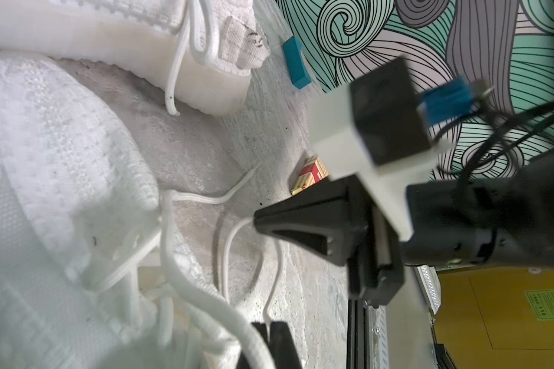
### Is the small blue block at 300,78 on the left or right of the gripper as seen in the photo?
Right for the small blue block at 300,78.

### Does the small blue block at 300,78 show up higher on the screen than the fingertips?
Yes.

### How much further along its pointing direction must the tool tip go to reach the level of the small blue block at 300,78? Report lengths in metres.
0.393 metres ahead.

